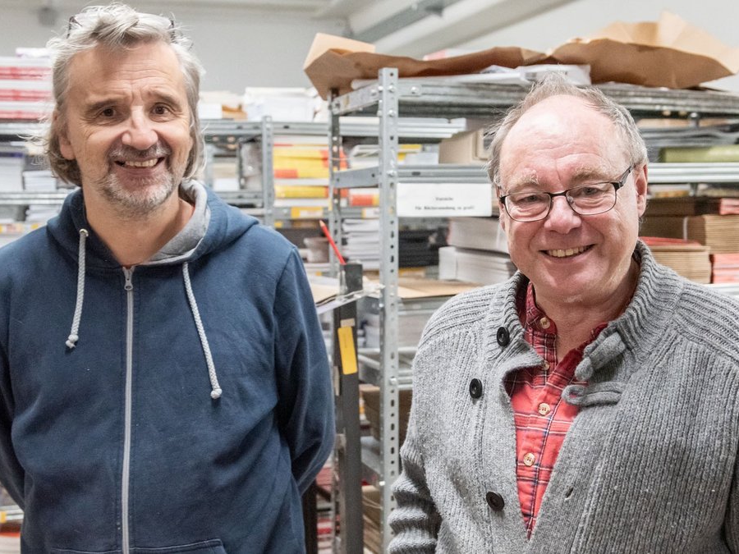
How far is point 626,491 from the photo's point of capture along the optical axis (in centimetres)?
114

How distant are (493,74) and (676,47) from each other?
56 cm

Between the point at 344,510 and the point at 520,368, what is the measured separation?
1.15 metres

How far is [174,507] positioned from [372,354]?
4.23 ft

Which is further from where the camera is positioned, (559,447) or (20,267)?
(20,267)

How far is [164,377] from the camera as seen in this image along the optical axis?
1545mm

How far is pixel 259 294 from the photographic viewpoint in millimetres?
1632

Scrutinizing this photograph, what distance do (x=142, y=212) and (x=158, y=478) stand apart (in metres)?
0.48

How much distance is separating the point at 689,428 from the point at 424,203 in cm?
133

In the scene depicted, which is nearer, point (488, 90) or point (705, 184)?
point (488, 90)

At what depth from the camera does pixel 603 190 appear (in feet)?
3.99

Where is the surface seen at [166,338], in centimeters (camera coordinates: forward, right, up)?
(156, -38, -11)

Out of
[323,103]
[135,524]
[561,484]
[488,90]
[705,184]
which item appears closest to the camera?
[561,484]

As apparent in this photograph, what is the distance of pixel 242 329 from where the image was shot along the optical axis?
1597 millimetres

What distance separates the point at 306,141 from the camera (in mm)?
4750

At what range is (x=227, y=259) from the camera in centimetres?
164

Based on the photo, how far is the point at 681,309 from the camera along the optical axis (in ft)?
3.97

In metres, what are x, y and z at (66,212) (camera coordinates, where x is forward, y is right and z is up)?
(1.63, -0.58, 0.12)

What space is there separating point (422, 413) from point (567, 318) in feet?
1.02

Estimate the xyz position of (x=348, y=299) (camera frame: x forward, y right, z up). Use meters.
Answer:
(2.19, -0.05, -0.06)

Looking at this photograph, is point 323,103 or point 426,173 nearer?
point 426,173

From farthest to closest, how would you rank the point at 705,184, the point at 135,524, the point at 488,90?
the point at 705,184, the point at 488,90, the point at 135,524

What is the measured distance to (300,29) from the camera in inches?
318
